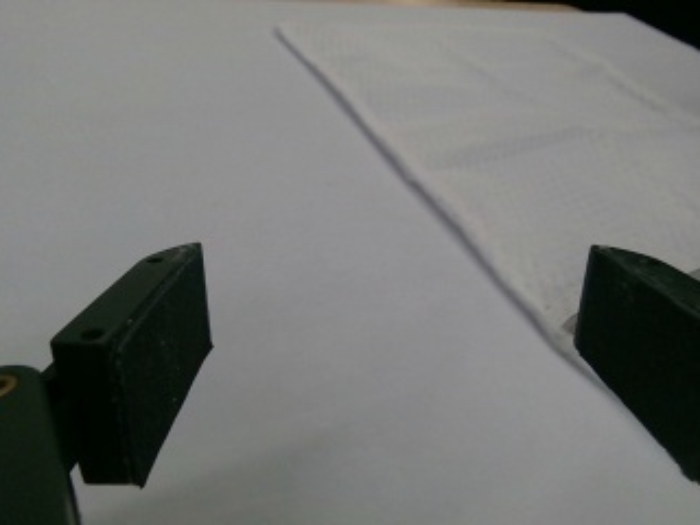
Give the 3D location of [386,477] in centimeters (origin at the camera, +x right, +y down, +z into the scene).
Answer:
(1.1, 6.9, 15.1)

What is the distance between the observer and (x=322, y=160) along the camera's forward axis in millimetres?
267

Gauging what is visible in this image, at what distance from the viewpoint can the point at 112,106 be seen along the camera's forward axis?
0.886 ft

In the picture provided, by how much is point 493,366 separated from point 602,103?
316 mm

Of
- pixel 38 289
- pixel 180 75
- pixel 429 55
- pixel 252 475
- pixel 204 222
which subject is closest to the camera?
pixel 252 475

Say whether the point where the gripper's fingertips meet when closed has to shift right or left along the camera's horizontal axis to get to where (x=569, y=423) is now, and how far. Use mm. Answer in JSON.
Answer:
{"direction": "right", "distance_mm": 73}

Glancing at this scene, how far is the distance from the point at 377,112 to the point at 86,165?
0.18 metres

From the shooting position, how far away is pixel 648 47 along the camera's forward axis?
54.2 centimetres

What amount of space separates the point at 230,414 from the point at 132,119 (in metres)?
0.19

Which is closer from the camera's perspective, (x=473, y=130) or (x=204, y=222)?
(x=204, y=222)

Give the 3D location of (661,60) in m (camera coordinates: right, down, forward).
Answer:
(0.342, -0.222, 0.520)

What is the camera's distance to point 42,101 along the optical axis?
0.26 m

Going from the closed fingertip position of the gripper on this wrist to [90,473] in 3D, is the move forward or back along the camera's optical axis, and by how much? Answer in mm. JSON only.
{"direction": "back", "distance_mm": 43}

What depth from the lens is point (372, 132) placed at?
0.974 ft

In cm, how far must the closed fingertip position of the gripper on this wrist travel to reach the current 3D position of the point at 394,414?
7.5

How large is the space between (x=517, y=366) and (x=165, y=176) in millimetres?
186

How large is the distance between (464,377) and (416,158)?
0.15 metres

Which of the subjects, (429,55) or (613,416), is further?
(429,55)

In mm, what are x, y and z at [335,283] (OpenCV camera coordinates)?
(-6, 9, 204)

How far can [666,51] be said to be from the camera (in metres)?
0.55

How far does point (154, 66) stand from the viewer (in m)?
0.31

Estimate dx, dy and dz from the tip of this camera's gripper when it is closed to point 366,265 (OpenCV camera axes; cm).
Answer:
(-0.2, -0.1, 10.3)

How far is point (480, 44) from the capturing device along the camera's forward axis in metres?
0.45

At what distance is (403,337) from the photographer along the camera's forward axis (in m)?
0.19

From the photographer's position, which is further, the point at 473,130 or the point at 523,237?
the point at 473,130

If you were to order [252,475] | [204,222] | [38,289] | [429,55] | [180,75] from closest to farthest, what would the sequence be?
[252,475]
[38,289]
[204,222]
[180,75]
[429,55]

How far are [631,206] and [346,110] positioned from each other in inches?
7.38
